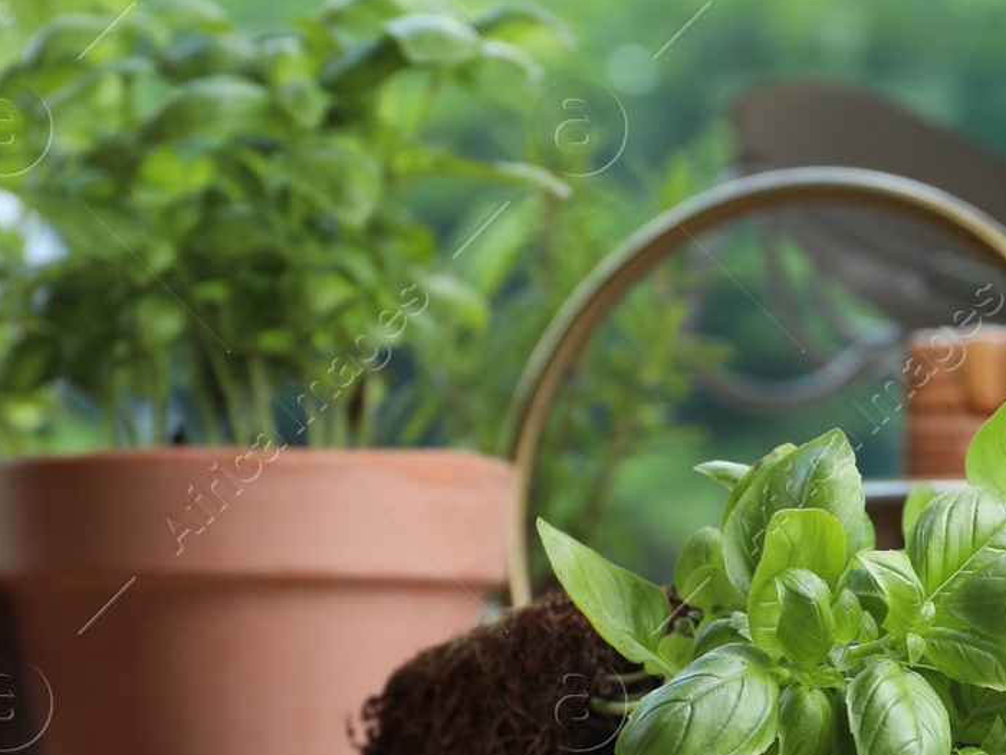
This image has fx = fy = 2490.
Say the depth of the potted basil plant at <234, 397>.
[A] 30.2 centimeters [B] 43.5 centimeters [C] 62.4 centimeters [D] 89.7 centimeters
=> D
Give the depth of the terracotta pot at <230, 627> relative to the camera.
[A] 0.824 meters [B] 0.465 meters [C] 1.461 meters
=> A
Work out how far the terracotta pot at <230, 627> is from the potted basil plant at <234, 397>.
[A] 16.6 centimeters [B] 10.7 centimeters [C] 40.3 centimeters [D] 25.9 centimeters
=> B
